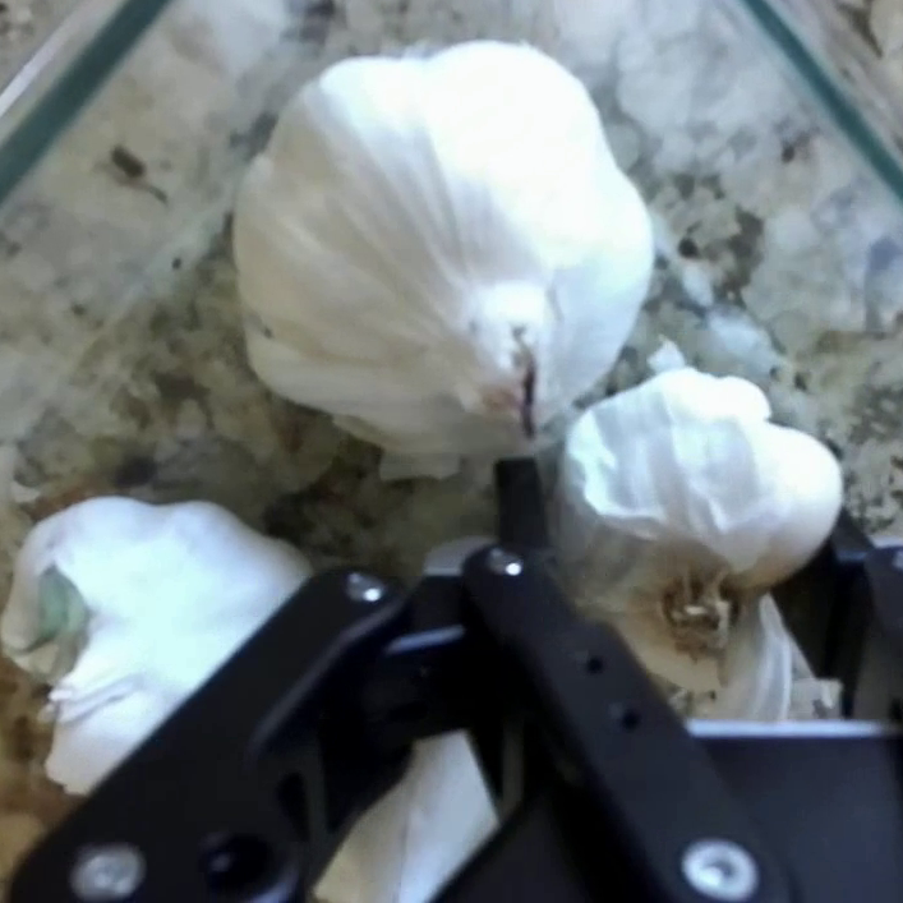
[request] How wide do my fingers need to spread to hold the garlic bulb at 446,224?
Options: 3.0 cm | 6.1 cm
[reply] 6.1 cm
